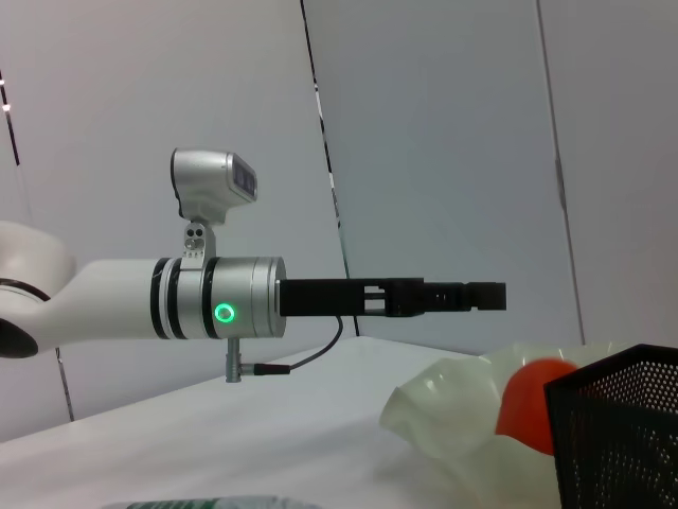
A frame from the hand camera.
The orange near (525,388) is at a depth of 422 mm.
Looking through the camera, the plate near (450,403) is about 510 mm away.
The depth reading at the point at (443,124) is 720 mm.
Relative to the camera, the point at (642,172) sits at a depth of 535 mm.
